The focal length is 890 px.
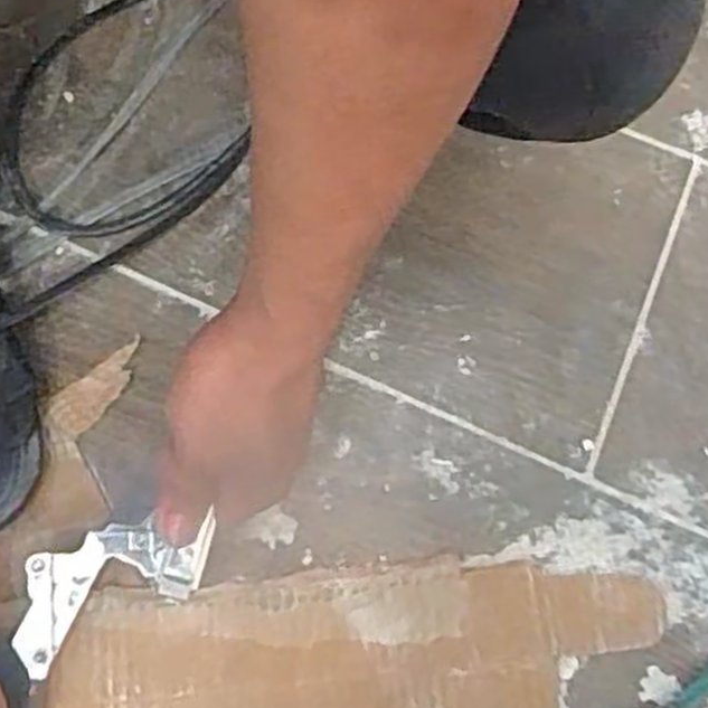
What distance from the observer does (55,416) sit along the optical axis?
0.454m

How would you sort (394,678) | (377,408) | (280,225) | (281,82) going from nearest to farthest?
1. (281,82)
2. (280,225)
3. (394,678)
4. (377,408)

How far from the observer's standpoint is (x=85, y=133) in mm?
500

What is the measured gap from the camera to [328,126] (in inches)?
10.99

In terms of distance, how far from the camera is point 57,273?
1.570 feet

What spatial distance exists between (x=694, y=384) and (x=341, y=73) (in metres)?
0.298

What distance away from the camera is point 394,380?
47.2cm

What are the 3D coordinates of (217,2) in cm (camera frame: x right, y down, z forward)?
(-8.3, -21.3, 52.3)

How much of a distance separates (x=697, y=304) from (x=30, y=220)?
1.201 ft

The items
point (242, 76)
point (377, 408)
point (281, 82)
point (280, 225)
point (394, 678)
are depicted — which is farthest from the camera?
point (242, 76)

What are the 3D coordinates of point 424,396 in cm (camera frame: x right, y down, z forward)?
(3.6, 2.2, 47.0)

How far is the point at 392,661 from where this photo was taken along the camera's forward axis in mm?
428

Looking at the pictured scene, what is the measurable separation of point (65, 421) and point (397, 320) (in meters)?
0.180

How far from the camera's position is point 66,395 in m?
0.457

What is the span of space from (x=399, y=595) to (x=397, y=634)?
1.7cm

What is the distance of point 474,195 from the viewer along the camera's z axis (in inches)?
19.70

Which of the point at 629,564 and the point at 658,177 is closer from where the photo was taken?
the point at 629,564

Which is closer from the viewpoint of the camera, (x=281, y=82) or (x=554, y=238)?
(x=281, y=82)

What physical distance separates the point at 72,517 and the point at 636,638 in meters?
0.277

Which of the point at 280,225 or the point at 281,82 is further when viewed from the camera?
the point at 280,225

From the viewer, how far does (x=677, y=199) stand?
0.505 m

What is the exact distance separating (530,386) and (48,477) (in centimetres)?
24.9

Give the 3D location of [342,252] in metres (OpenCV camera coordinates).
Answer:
(-0.004, -0.038, 0.327)
